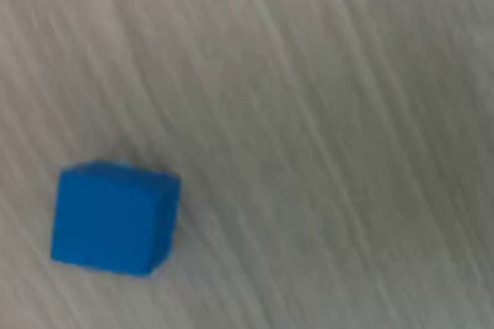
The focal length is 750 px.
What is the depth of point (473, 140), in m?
0.219
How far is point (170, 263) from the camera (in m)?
0.227
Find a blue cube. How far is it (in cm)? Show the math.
Pixel: (116, 211)
Endpoints: (57, 208), (174, 227)
Size in pixels = sqrt((174 - 57)^2 + (227 - 208)^2) = 119 px
Actual size ≈ 3.2 cm
Distance = focal length * actual size / size in pixels = 750 * 3.2 / 119 = 20.2 cm
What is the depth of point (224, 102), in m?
0.218
